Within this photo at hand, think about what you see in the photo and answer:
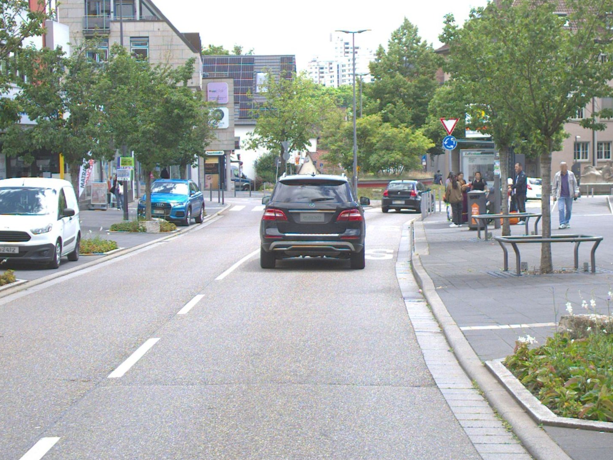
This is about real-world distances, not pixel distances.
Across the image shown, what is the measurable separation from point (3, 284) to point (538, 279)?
8.09 meters

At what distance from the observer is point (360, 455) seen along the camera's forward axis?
8.60 metres

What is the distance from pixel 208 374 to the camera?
1225 cm

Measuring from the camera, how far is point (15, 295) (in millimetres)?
21370

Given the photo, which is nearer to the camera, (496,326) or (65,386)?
(65,386)

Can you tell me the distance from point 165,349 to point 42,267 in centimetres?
1410

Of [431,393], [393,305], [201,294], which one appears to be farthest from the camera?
[201,294]

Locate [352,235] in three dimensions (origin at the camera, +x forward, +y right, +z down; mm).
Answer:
(25445, 809, 97)

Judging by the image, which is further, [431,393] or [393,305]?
[393,305]

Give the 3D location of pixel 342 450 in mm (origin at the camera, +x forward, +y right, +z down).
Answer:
(8734, 218, 1313)

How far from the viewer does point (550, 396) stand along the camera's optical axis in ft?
34.4

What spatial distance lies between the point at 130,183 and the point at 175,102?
1715 centimetres

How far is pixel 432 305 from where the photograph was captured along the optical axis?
18761 millimetres

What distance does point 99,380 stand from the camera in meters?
11.8

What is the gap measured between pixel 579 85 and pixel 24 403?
13034mm

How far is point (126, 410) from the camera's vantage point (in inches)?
401

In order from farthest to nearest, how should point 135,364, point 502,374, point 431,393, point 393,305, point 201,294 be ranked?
point 201,294 → point 393,305 → point 135,364 → point 502,374 → point 431,393

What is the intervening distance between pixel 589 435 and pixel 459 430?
0.90 meters

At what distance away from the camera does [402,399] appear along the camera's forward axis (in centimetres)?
1095

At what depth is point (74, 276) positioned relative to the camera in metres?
25.6

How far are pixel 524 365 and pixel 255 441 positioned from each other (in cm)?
346

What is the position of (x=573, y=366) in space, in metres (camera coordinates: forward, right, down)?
(10.84, 1.98, 1.01)

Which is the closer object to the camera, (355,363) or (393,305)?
(355,363)
